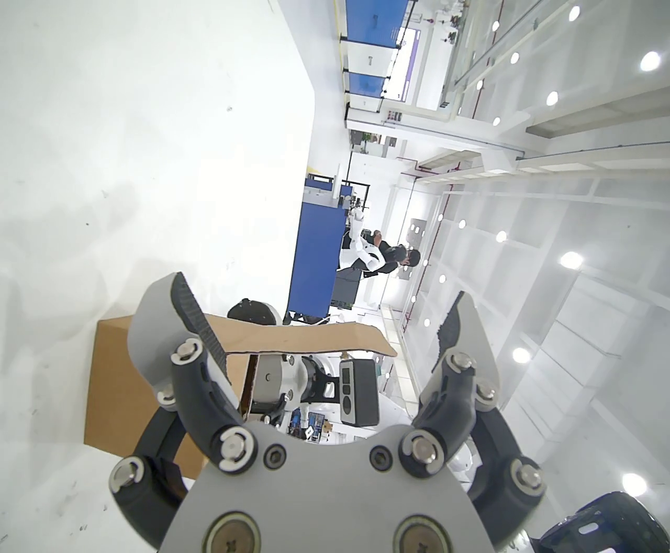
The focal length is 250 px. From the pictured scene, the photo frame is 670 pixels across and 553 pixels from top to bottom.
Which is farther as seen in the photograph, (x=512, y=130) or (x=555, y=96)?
(x=512, y=130)

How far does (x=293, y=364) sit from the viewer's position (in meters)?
0.301

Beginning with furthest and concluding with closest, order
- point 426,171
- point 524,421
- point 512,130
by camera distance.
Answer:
point 426,171 > point 512,130 > point 524,421

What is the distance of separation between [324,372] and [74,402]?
10.33 inches

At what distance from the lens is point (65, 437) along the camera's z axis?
0.127m

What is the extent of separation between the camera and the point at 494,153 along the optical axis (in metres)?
5.117

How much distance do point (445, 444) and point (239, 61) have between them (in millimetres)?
332

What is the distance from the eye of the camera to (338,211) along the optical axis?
118.9cm

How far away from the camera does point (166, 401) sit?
75mm

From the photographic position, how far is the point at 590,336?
369.0cm

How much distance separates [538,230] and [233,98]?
6.138 metres

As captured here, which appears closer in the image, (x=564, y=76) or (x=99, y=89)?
(x=99, y=89)

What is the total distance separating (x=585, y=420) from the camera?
11.545ft

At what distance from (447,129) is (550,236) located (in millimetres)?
2992

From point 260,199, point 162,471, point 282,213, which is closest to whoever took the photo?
point 162,471

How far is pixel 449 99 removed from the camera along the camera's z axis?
18.141 ft

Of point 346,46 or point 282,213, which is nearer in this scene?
point 282,213

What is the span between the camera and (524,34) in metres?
3.700

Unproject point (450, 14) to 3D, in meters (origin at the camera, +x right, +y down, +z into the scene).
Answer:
(2.626, -5.674, 4.783)

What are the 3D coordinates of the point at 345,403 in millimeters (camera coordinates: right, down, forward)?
(20, 128, 266)

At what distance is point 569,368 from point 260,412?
5563 mm

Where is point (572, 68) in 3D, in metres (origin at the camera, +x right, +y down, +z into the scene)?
(4.110, -3.587, 3.625)

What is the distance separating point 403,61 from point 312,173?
153.07 inches
